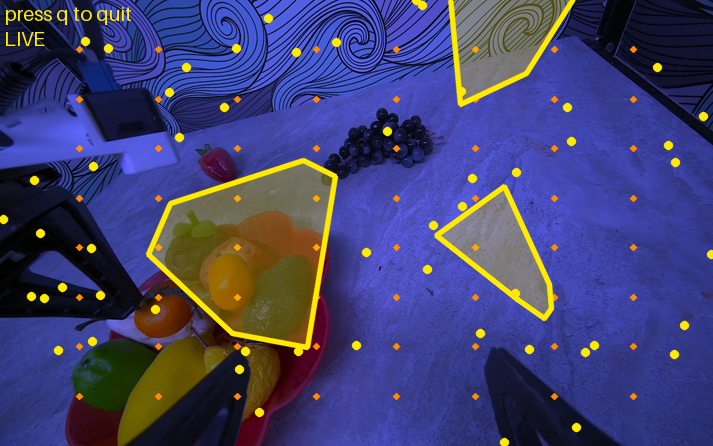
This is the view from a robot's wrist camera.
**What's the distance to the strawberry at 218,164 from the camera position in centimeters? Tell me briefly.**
Somewhere near 47.7 cm.

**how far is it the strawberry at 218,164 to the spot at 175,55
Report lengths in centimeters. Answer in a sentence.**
It comes to 37.7 cm.

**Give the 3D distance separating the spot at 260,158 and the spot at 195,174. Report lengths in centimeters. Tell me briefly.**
About 16.7 cm, straight-line.

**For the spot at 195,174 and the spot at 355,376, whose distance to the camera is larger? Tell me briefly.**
Probably the spot at 195,174.

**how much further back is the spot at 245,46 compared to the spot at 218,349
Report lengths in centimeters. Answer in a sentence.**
Depth difference is 38.7 cm.

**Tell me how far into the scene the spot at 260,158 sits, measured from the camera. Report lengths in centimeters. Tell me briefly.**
51.9 cm or so.

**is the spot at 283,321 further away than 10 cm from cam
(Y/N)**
Y

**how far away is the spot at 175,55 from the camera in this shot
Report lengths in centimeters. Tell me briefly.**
Estimated at 62.6 cm.

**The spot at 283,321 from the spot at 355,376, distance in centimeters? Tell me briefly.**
~7.8 cm

